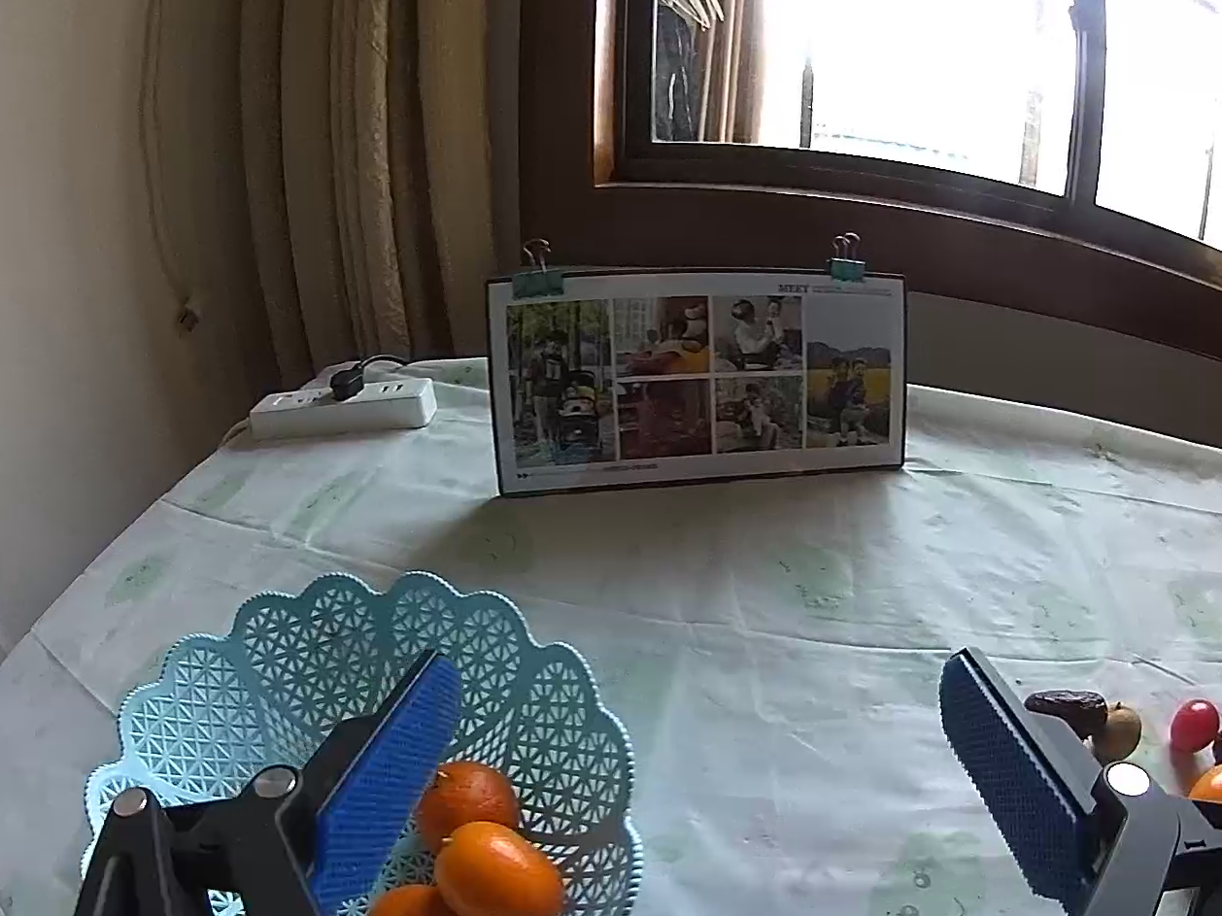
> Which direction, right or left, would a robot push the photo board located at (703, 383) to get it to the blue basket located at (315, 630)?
Left.
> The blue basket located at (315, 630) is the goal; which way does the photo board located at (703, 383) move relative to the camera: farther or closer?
Closer.
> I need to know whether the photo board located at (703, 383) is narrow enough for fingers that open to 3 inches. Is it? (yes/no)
No.
